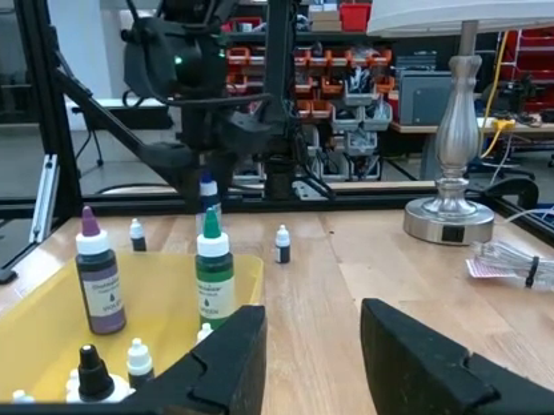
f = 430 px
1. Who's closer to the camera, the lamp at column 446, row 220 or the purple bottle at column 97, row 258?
purple bottle
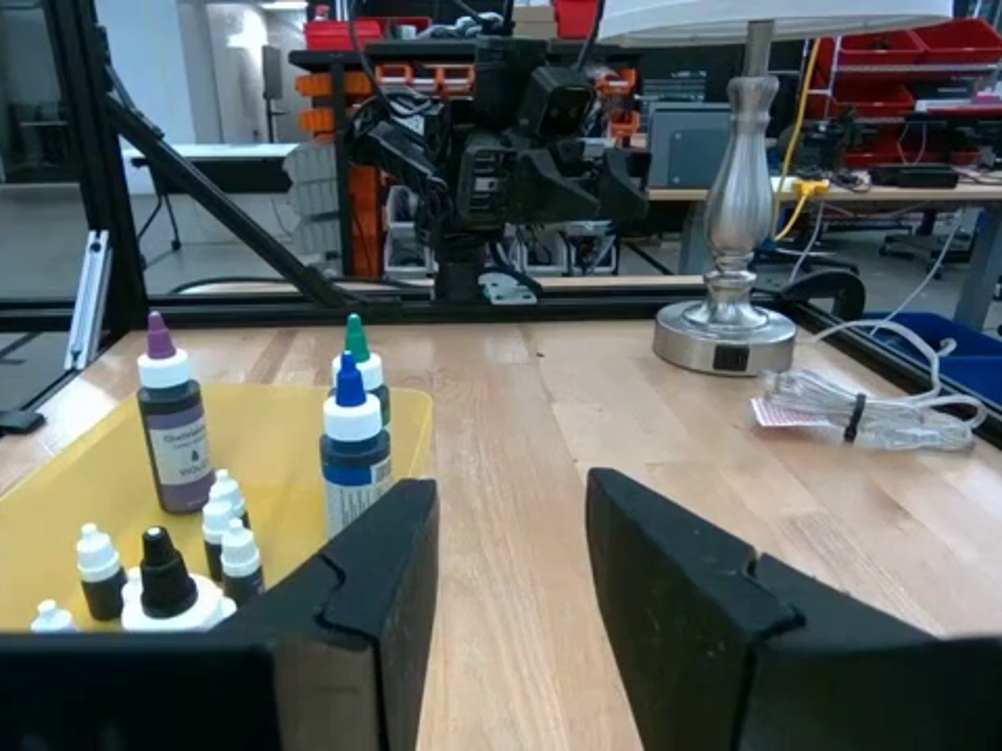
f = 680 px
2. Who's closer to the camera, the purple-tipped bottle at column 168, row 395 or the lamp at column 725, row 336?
purple-tipped bottle
